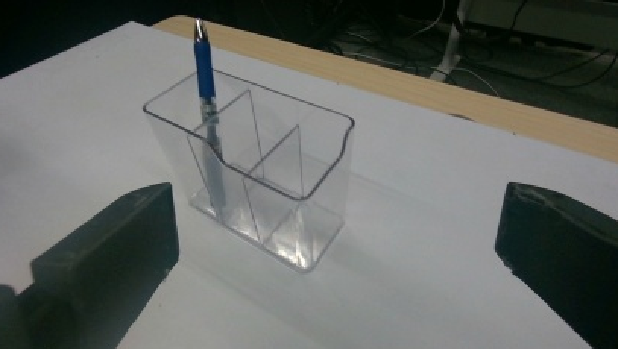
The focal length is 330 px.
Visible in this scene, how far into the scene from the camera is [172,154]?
227mm

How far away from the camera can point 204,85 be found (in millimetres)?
232

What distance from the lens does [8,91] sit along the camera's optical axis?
41.8cm

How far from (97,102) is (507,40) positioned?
2023 millimetres

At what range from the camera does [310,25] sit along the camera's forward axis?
175.3cm

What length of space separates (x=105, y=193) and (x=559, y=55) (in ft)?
6.91

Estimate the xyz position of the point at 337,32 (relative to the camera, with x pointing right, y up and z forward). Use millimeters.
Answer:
(165, 816, 1888)

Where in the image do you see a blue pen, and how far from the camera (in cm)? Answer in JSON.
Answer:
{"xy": [205, 105], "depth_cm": 23.8}

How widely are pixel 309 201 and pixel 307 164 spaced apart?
77mm

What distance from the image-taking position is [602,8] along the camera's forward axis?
1192 mm

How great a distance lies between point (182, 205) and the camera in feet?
0.94

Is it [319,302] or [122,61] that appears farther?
[122,61]

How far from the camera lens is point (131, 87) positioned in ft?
1.37

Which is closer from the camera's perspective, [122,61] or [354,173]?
[354,173]

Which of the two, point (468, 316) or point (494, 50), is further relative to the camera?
point (494, 50)

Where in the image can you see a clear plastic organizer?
(249, 179)

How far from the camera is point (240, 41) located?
536 millimetres

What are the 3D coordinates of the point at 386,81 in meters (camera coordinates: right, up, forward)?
(0.105, 0.127, 0.447)

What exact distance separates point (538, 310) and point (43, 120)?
0.51m
